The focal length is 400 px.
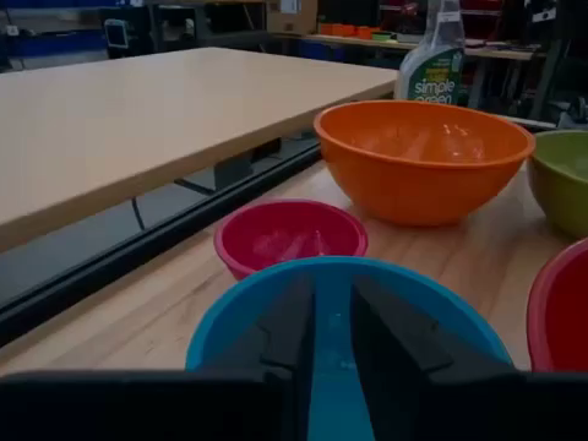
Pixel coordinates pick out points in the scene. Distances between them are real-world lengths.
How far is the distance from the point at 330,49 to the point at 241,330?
3.430 meters

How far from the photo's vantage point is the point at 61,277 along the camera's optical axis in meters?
0.311

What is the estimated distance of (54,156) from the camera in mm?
474

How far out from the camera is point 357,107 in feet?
1.617

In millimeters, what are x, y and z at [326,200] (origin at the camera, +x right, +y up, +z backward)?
(39, 24, -472)

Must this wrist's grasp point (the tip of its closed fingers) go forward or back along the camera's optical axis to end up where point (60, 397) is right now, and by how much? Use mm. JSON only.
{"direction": "back", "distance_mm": 74}

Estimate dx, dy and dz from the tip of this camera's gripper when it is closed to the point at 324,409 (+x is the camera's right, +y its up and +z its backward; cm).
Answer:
(0.5, -9.0, -12.0)

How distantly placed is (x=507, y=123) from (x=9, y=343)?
19.42 inches

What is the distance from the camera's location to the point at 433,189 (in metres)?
0.346

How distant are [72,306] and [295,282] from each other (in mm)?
273

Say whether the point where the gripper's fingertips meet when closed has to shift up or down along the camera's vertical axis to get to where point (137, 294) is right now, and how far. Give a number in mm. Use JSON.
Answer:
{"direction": "down", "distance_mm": 39}

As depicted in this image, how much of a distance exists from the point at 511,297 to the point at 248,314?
22.4cm

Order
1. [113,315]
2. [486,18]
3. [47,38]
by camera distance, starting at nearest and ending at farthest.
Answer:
[113,315] → [47,38] → [486,18]

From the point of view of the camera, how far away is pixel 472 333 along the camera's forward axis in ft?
0.675

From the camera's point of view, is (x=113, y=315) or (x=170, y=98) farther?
(x=170, y=98)

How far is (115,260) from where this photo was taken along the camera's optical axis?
33.6cm

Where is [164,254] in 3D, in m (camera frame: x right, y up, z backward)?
(-0.120, -0.031, -0.370)

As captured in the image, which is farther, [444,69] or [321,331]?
[444,69]

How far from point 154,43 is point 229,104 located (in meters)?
2.892

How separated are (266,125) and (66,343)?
1.354ft

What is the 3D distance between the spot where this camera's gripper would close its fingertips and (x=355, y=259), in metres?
0.151

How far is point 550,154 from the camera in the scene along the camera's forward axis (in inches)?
17.17

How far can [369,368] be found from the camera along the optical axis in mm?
89

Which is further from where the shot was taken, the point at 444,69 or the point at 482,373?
the point at 444,69

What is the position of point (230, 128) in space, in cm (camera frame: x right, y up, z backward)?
(-9.3, 13.6, -58.8)

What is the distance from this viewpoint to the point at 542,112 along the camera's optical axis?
3.051m

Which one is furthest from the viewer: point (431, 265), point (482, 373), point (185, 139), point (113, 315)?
point (185, 139)
